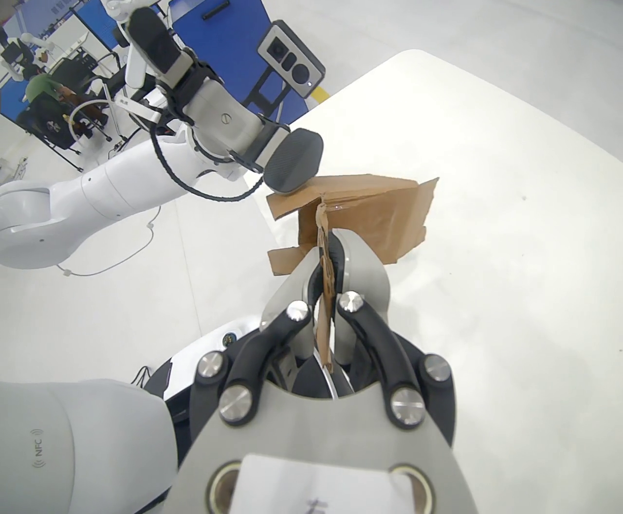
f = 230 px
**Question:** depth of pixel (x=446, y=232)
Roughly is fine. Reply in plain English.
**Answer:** The depth of pixel (x=446, y=232) is 41 cm.

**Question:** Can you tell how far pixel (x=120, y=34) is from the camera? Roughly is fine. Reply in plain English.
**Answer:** The image puts pixel (x=120, y=34) at a depth of 164 cm.

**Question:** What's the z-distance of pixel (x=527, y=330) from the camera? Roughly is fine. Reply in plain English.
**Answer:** The camera is separated from pixel (x=527, y=330) by 32 cm.

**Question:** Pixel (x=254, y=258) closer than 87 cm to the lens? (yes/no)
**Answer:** No

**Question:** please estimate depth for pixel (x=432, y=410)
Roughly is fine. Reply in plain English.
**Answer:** Pixel (x=432, y=410) is at a depth of 6 cm.

